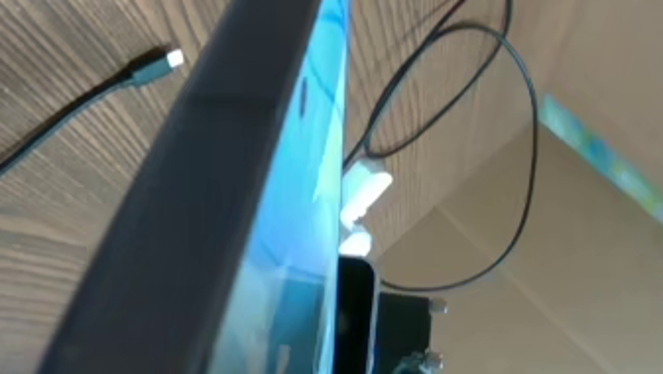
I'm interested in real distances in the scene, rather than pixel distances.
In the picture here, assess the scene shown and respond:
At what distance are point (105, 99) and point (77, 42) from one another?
43 millimetres

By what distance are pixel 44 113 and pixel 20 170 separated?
36mm

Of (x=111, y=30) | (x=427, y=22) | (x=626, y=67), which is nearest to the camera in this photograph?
(x=111, y=30)

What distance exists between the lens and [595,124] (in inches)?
37.18

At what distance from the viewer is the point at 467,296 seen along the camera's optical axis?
98.2 cm

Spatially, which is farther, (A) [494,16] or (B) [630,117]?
(B) [630,117]

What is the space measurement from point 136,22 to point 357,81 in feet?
0.76

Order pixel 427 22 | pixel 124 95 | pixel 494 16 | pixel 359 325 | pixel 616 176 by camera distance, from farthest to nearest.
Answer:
pixel 616 176 → pixel 494 16 → pixel 427 22 → pixel 124 95 → pixel 359 325

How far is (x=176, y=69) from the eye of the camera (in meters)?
0.33

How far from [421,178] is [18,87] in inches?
24.57

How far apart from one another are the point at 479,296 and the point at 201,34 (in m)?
0.76

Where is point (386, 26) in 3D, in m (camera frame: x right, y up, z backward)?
(0.038, 0.114, -0.457)

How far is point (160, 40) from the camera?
30.2 cm

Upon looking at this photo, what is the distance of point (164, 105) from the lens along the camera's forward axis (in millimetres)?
341

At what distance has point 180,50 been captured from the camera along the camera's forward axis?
1.039ft

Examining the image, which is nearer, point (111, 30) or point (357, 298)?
point (357, 298)

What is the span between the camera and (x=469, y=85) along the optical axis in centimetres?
69.3

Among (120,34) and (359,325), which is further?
(120,34)

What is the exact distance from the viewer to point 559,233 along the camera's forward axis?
1.00 metres

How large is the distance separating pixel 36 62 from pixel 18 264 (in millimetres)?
146

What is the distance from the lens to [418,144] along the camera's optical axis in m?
0.72

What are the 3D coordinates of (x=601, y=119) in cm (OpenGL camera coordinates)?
(37.2, 9.5, -91.9)

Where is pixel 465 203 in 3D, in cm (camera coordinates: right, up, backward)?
(20.8, -2.6, -102.8)
